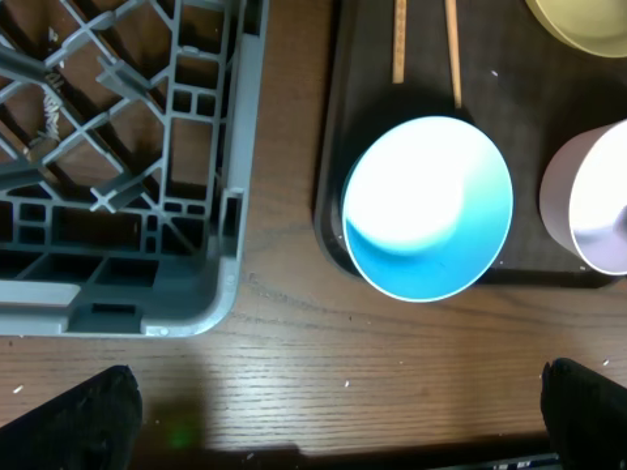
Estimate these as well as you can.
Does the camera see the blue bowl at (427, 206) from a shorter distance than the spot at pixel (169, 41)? nope
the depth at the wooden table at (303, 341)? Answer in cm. 32.3 cm.
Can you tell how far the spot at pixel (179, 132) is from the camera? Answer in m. It's about 0.265 m away.
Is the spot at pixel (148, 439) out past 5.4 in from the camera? yep
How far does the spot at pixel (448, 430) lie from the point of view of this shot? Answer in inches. The depth is 14.6 in.
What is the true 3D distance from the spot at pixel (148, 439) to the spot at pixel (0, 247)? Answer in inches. Somewhere around 6.5 in.
